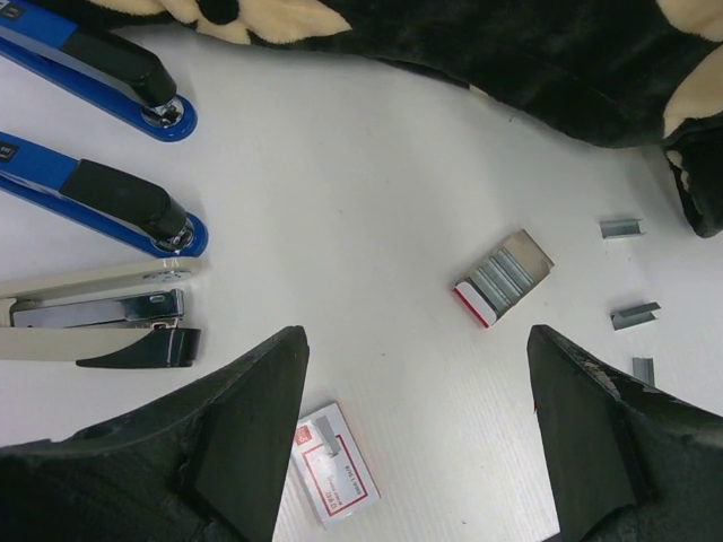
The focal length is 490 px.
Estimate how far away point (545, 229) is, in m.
0.39
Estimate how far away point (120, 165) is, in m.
0.34
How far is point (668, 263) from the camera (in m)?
0.41
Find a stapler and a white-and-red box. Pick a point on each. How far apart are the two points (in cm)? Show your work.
Stapler: pixel (90, 62), depth ≈ 30.2 cm
White-and-red box: pixel (327, 457), depth ≈ 31.0 cm
Offset across the image ≈ 28.9 cm
Depth offset = 31.0 - 30.2 = 0.8 cm
Total distance = √(offset across the image² + depth offset²) = √(28.9² + 0.8²) = 28.9 cm
